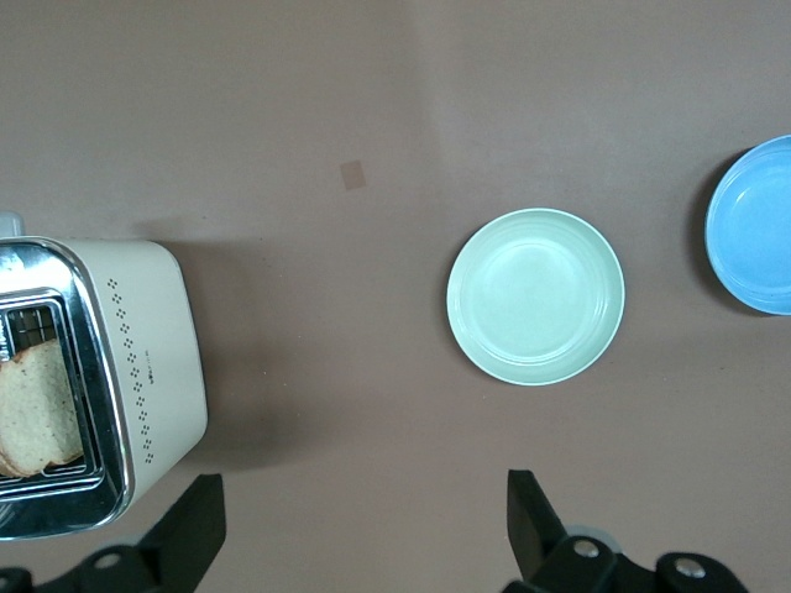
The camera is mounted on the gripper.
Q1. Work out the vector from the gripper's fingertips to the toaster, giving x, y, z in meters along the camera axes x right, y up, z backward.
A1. (-0.233, 0.064, -0.233)

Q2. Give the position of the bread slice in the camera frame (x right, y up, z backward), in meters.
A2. (-0.288, -0.104, -0.380)

